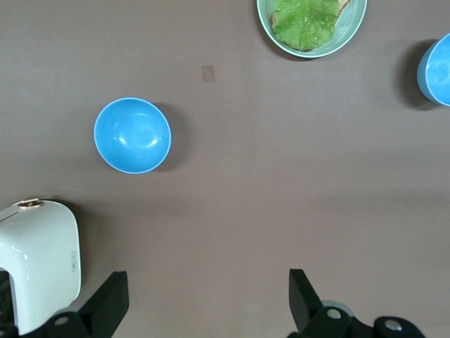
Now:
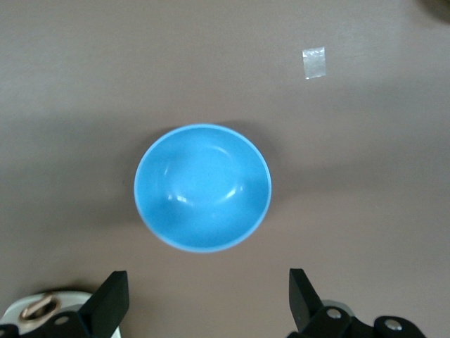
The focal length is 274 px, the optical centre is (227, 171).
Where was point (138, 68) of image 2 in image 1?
[107, 67]
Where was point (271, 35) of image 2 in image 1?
[182, 56]
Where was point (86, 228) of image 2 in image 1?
[66, 160]
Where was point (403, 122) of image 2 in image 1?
[263, 113]
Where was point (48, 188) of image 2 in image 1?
[47, 132]
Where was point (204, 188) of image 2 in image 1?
[139, 140]
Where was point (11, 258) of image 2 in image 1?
[18, 174]
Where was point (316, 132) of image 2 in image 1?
[209, 113]
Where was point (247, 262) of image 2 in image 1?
[166, 195]
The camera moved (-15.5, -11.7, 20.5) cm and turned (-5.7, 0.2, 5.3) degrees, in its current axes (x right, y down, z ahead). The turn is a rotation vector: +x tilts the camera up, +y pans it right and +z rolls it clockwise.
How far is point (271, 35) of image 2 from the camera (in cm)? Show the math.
Match in image 1: (182, 56)
Lens distortion: small
Without the rotation = (182, 56) rotated by (5.7, -0.2, -5.3) degrees = (167, 27)
Shift in x = 167 − 271 = -104 px
Pixels from centre = 167 − 227 = -60 px
Depth = (focal length × move right − pixels from centre × move ahead) ÷ shift = (274 × (-15.5) − (-60) × 20.5) ÷ (-104) = (-4247 − (-1230)) ÷ (-104) = -3017 ÷ (-104) = 29.0 cm
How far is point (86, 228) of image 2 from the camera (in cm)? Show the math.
Match in image 1: (66, 160)
Lens distortion: small
Without the rotation = (66, 160) rotated by (5.7, -0.2, -5.3) degrees = (62, 148)
Shift in y = 148 − 228 = -80 px
Pixels from centre = 148 − 171 = -23 px
Depth = (focal length × move down − pixels from centre × move ahead) ÷ shift = (274 × (-11.7) − (-23) × 20.5) ÷ (-80) = (-3205.8 − (-471.5)) ÷ (-80) = -2734.3 ÷ (-80) = 34.2 cm
